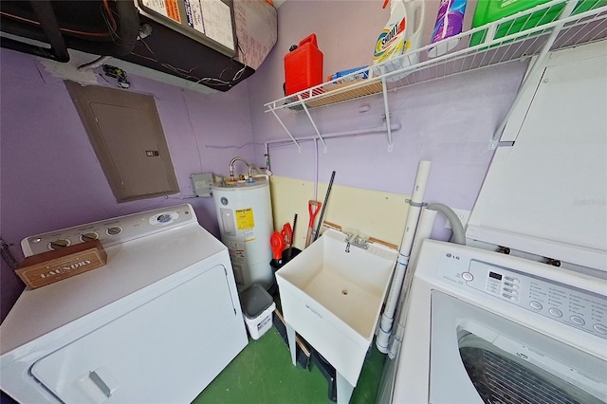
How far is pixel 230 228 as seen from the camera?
159 centimetres

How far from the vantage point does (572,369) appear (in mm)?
514

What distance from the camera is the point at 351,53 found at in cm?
108

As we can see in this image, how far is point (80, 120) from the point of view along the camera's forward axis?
1.09 meters

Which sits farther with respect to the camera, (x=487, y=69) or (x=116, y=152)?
(x=116, y=152)

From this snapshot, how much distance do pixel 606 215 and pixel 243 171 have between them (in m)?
2.34

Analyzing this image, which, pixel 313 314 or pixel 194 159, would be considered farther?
pixel 194 159

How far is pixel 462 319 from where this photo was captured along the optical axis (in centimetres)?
64

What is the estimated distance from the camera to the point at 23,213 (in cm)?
98

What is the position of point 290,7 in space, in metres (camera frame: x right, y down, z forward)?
(-0.10, -1.57, 1.35)

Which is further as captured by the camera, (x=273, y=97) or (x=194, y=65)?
(x=273, y=97)

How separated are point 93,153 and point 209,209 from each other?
88cm

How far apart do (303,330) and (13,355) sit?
1.11 metres

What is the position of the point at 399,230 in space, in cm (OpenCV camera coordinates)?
(65, 19, 112)

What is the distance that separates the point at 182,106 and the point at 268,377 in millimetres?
2307

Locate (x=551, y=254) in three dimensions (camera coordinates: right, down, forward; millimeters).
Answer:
(1032, 219, 695)

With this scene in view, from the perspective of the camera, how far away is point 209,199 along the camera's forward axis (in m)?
1.78

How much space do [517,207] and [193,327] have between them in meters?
1.81

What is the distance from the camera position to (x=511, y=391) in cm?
61

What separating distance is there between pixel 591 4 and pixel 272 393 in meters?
2.24

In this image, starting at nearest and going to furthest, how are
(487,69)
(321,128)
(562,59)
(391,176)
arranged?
(562,59) < (487,69) < (391,176) < (321,128)

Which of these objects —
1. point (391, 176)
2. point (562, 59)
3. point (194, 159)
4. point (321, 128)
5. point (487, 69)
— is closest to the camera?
point (562, 59)

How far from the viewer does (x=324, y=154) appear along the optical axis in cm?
139
